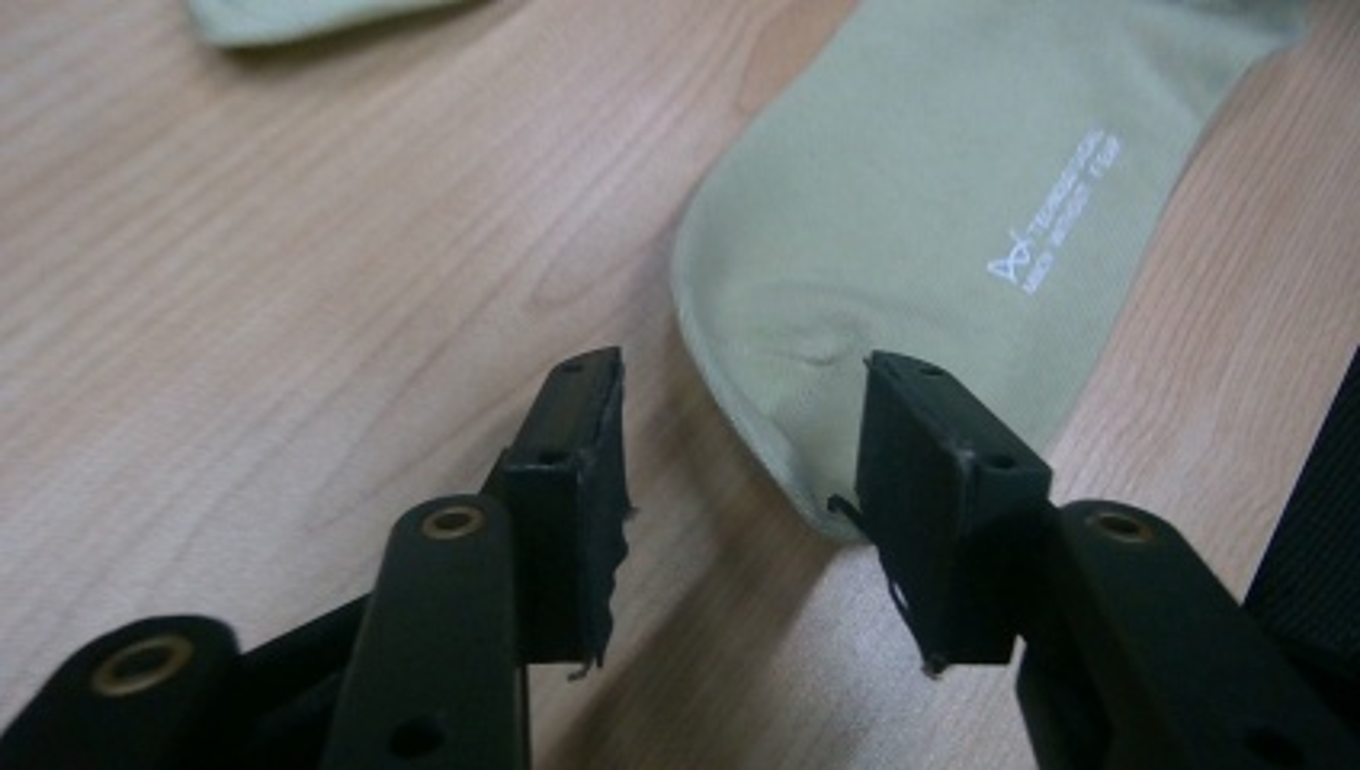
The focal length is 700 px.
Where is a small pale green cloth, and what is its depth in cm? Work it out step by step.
Location: (922, 213)
Endpoints: (783, 96), (1122, 304)
Size in the image = sqrt((1122 - 783)^2 + (304 - 96)^2) = 398 px
Real size: about 7.9 cm
Distance = focal length * real size / size in the image = 700 * 7.9 / 398 = 13.9 cm
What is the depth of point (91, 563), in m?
0.100
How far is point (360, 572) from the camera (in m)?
0.104
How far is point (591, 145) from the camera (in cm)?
13.5
